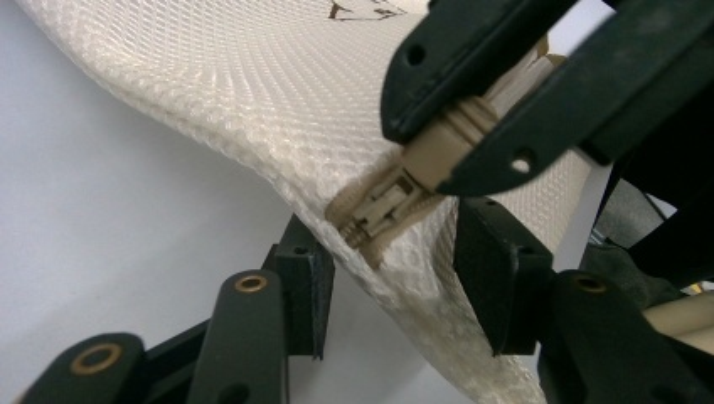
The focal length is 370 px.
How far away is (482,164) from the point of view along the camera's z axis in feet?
0.167

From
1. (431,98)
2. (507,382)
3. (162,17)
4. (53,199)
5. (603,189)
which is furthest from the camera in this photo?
(603,189)

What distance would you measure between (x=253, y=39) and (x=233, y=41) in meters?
0.011

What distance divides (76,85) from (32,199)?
0.158 ft

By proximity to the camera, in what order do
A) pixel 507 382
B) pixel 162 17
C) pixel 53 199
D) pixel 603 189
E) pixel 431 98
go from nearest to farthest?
1. pixel 431 98
2. pixel 507 382
3. pixel 53 199
4. pixel 162 17
5. pixel 603 189

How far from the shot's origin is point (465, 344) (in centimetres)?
8.8

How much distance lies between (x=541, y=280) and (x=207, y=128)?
0.087 metres

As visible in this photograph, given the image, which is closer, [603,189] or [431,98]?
[431,98]

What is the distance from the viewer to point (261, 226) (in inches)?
4.96

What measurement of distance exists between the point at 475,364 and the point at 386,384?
39 millimetres

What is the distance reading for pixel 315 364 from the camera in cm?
10.9

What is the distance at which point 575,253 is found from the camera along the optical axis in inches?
7.27

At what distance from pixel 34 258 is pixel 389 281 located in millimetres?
95

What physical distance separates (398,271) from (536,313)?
32 mm

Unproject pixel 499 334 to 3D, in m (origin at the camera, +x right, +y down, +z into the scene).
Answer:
(0.028, 0.026, 0.072)

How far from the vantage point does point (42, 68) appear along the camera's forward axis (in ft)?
0.418

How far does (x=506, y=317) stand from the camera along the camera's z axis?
6.9cm

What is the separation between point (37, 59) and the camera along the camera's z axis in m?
0.128

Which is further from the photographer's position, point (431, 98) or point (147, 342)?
point (147, 342)

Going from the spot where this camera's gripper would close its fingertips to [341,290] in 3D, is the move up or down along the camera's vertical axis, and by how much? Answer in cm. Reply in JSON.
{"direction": "down", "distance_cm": 2.3}

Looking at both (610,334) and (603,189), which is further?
(603,189)

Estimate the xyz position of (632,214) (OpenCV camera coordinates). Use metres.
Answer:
(0.563, 0.027, 0.734)

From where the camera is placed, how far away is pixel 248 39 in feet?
0.528

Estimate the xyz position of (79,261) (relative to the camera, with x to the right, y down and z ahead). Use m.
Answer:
(-0.077, 0.017, 0.101)

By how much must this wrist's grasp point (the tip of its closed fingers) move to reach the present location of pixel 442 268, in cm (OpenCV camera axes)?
(1.2, 1.1, -1.8)

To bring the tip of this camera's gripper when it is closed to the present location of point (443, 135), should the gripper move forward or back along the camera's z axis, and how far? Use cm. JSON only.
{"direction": "back", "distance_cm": 5.5}

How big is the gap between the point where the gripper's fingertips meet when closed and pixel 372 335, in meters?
0.039
